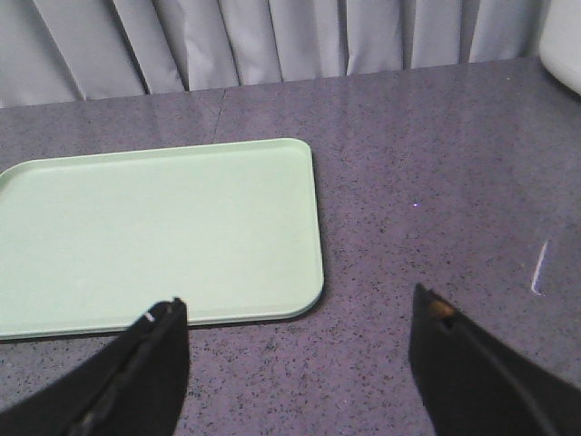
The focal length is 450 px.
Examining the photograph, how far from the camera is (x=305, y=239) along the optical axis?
1.373 ft

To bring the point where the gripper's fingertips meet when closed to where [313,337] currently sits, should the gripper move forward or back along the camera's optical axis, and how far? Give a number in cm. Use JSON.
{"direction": "forward", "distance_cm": 22.2}

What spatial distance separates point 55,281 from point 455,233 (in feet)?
1.189

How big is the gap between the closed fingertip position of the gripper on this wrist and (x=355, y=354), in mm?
224

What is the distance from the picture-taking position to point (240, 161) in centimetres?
53.3

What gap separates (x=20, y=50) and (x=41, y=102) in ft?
0.282

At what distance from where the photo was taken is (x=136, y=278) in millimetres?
398

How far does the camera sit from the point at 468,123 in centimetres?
55.4

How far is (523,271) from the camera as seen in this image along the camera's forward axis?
14.47 inches

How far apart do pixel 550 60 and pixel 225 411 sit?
1.891 ft

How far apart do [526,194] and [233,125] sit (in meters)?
0.367

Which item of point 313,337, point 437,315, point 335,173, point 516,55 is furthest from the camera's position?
point 516,55

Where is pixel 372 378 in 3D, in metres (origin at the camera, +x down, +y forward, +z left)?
(0.117, 0.309, -0.058)

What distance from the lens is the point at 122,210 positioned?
47.6 cm

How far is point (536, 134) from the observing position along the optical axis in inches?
20.49

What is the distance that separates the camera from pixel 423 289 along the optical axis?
10.7 centimetres

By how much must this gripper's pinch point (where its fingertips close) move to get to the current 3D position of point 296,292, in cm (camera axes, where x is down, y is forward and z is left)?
(3.8, 25.2, -0.4)

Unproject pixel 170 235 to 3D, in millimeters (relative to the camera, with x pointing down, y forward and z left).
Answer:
(28, 438, 115)

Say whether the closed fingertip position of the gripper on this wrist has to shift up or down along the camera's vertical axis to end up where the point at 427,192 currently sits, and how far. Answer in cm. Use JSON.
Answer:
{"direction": "up", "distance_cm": 4.8}

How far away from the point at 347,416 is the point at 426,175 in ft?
0.910

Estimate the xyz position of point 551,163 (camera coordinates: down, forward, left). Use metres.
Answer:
(-0.046, 0.474, -0.277)

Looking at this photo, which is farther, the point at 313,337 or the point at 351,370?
the point at 313,337

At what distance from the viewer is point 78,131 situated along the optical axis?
2.121 feet

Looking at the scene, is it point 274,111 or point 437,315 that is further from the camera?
point 274,111

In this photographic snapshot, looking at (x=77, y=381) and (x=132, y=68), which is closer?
(x=77, y=381)

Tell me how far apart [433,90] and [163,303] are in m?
0.607

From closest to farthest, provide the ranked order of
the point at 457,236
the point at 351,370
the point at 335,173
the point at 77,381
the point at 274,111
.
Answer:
the point at 77,381 → the point at 351,370 → the point at 457,236 → the point at 335,173 → the point at 274,111
